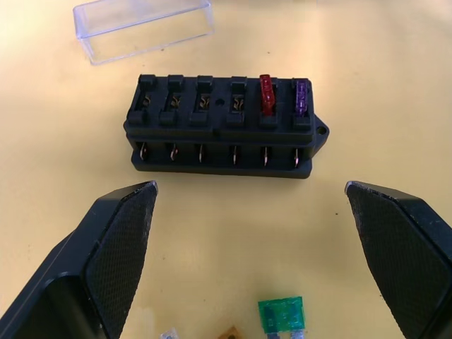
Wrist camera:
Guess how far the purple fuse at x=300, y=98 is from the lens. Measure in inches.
about 4.9 in

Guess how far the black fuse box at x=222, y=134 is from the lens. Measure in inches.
about 4.9 in

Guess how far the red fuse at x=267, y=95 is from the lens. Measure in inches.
about 4.9 in

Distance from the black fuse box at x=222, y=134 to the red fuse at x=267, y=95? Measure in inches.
about 1.0 in

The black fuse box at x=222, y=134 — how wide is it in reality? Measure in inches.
about 1.9 in

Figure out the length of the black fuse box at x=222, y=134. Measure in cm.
about 9.8 cm

